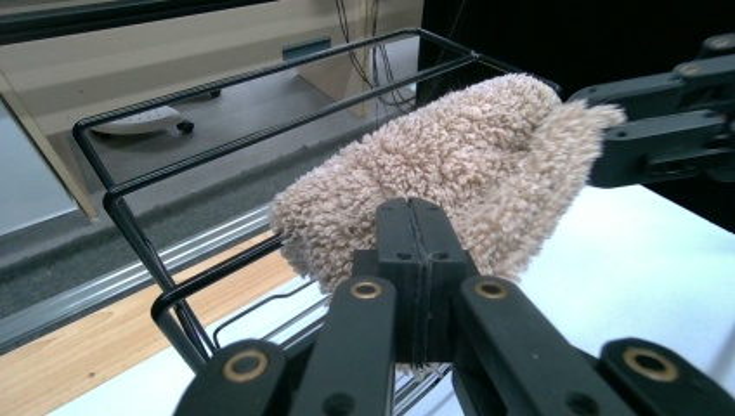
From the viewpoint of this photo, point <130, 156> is 152.4 cm away.
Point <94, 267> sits 115.6 cm from the camera.
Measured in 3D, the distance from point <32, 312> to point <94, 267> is 18.1 cm.
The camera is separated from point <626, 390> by 5.0 cm.
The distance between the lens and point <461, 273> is 7.8 cm.
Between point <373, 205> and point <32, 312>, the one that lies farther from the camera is point <32, 312>.
